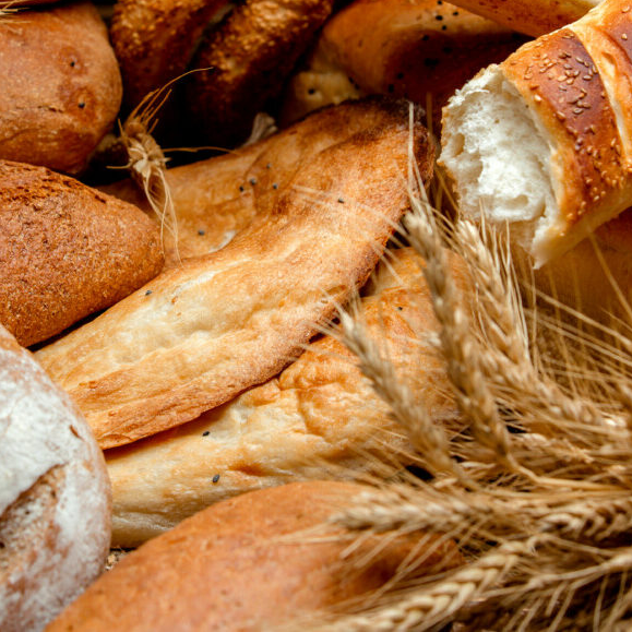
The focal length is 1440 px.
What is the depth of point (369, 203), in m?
0.727
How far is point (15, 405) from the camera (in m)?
0.609
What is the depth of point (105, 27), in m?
0.836
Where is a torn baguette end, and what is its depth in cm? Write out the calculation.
Position in the image: (502, 161)
Edge pixels: (472, 80), (544, 261)
Apparent size = sqrt((544 - 472)^2 + (261 - 80)^2) = 195 px
Real size: about 9.0 cm
Distance from the camera = focal length * real size / apparent size = 1440 * 9.0 / 195 = 66.5 cm
